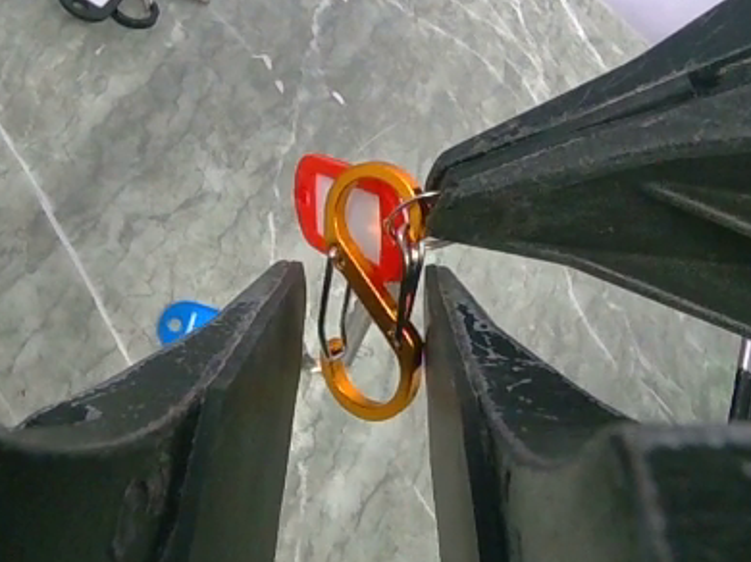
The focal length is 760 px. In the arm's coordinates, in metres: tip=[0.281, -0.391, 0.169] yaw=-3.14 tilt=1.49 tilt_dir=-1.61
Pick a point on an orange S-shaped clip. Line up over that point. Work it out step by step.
Orange S-shaped clip: pixel (388, 312)
Spot straight below the gripper: (399, 288)
Error right in the image ≈ -0.004 m
Error up in the image ≈ -0.007 m
Image right, in the arm's axes = (cos(yaw), sin(yaw)) = (cos(-3.14), sin(-3.14)) = (-1.000, -0.002)
Image up, in the arm's axes = (-sin(yaw), cos(yaw)) = (0.002, -1.000)
Move = error right × image right + error up × image up = -0.004 × (-1.000, -0.002) + (-0.007) × (0.002, -1.000) = (0.004, 0.007) m
Target = tip + move = (0.281, -0.391) + (0.004, 0.007) = (0.285, -0.384) m
Distance to move = √(0.004² + 0.007²) = 0.008 m
Lined up before moving (within 0.02 m)? 0.008 < 0.02, so yes
